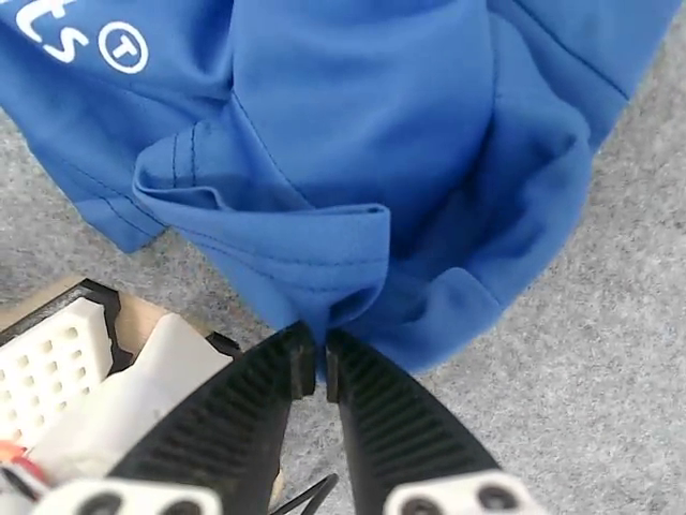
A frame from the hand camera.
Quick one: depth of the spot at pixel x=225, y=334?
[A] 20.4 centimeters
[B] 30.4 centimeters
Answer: A
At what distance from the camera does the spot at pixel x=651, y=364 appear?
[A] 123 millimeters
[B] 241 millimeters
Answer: B
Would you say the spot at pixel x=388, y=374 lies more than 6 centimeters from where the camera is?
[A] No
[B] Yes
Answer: B
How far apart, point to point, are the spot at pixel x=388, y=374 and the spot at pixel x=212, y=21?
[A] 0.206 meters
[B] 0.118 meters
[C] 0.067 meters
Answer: B
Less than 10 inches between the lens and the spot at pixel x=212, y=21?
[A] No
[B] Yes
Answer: B
